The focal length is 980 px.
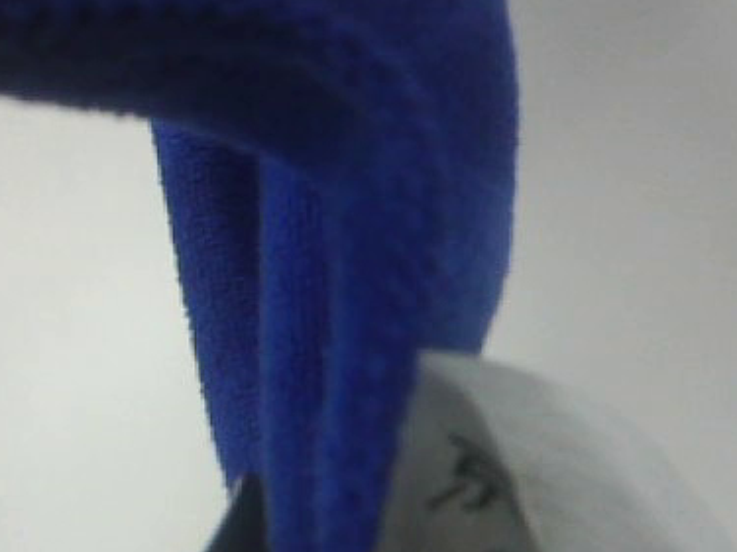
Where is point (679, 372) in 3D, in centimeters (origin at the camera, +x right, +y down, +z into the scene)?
(10.7, 3.4, 35.3)

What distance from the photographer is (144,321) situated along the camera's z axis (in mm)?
409

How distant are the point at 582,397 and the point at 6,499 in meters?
0.236

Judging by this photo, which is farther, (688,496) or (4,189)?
(4,189)

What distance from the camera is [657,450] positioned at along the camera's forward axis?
34.5 cm

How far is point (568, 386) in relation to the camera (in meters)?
0.361

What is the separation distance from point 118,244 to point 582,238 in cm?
19.5

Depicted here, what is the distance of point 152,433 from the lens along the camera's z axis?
0.392m

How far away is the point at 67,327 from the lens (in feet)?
1.370

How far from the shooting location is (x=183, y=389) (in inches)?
15.54

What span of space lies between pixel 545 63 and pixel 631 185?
0.061 m

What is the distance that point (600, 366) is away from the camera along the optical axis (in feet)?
1.179

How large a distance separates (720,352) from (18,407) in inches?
10.96

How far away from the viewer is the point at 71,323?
0.418 metres

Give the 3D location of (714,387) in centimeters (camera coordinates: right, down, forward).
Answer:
(11.8, 3.8, 34.8)

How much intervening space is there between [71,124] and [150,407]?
144mm

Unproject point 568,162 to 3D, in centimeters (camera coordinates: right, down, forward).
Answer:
(7.6, -4.3, 38.4)

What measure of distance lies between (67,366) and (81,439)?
33mm

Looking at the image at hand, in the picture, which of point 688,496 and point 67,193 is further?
point 67,193

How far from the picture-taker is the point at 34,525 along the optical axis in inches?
15.49
